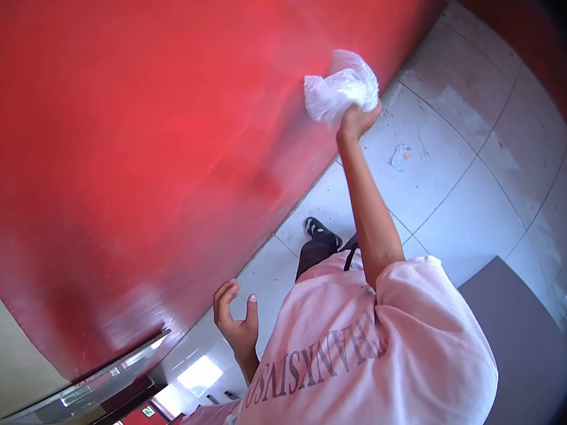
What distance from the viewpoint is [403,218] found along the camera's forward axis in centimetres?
113.1

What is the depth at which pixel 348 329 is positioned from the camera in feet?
0.830

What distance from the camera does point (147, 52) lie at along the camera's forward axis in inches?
10.43

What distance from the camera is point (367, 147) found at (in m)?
1.142

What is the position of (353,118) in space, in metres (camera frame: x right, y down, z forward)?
(0.134, -0.174, 0.397)

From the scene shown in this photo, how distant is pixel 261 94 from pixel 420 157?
1.025 meters

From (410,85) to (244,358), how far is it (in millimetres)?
1340

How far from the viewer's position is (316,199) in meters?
1.309

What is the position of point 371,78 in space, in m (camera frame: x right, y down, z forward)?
(0.182, -0.264, 0.380)

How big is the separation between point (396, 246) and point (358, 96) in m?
0.273

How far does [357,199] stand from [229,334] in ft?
1.035

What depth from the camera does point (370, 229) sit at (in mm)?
361

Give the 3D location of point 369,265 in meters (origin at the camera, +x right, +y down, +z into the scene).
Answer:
(0.143, 0.086, 0.358)

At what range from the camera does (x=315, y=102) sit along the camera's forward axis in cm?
37.6

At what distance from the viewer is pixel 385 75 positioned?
0.845 m

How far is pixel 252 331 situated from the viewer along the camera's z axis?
1.139 feet

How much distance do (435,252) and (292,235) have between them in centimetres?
89.3

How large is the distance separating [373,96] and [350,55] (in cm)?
9.7

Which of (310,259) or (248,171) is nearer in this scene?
(248,171)
